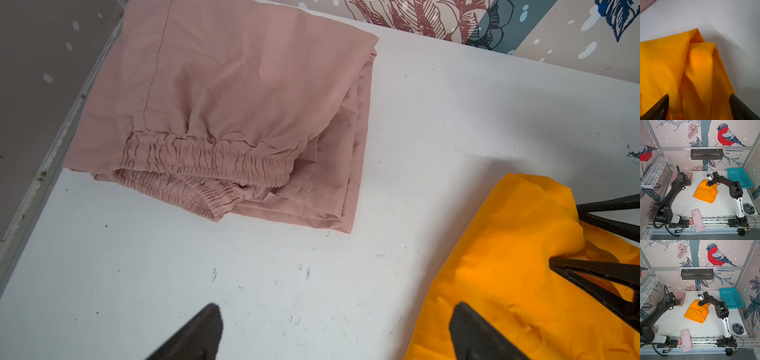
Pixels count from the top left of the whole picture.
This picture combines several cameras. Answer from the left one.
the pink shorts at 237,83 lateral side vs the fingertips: left
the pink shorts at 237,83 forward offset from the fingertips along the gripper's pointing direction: 0.235 metres
